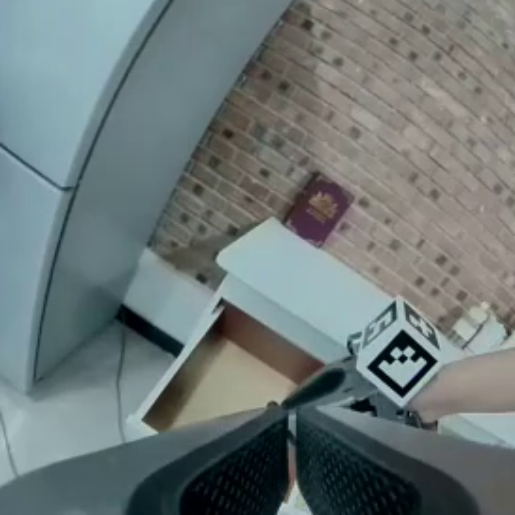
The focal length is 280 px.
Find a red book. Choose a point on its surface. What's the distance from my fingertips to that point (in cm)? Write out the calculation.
Where the fingertips would meet: at (302, 399), depth ≈ 11.0 cm
Red book: at (323, 200), depth ≈ 93.7 cm
Forward = object depth − fingertip depth = 93.7 − 11.0 = 82.7 cm
Right of the fingertips ≈ 12.8 cm
Down from the fingertips ≈ -28.1 cm
Distance = √(forward² + right² + down²) = √(82.7² + 12.8² + (-28.1)²) = 88.3 cm
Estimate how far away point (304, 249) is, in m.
0.877
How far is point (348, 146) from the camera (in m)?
0.921
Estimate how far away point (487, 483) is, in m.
0.042
